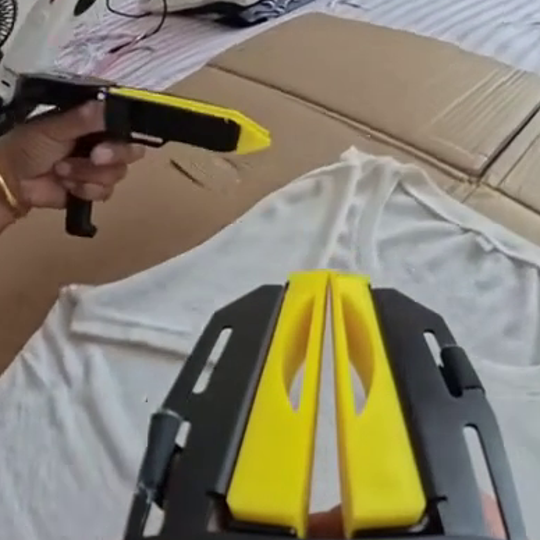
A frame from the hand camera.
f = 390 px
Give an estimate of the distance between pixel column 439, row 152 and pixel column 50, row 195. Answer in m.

Roughly 0.43 m.

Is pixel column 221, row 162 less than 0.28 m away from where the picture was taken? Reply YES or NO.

NO.

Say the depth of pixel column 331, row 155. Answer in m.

Roughly 0.49 m.

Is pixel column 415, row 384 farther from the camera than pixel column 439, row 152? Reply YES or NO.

NO.

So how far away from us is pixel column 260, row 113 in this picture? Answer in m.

Roughly 0.58 m.

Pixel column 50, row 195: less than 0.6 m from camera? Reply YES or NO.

YES.

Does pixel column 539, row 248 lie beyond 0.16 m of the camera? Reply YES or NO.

YES.

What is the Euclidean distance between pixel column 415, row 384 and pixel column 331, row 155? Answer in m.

Roughly 0.45 m.

